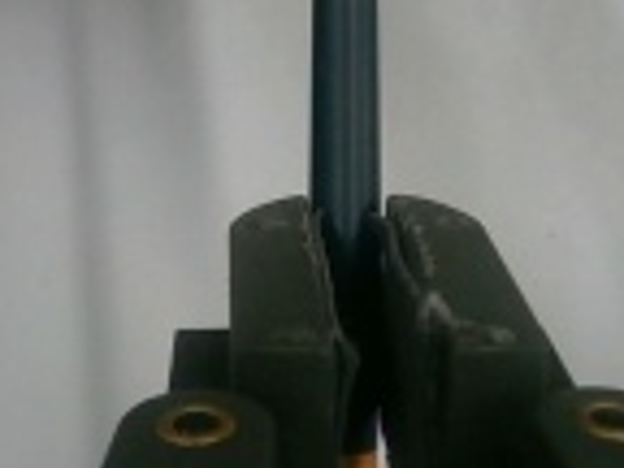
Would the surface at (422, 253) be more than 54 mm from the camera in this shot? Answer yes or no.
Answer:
Yes.
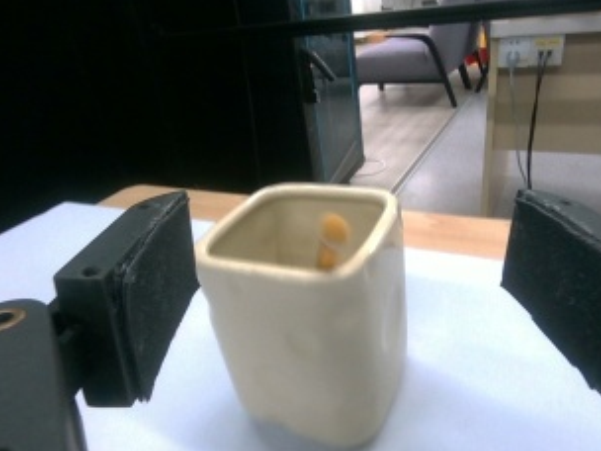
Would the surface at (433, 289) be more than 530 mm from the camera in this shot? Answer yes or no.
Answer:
No.
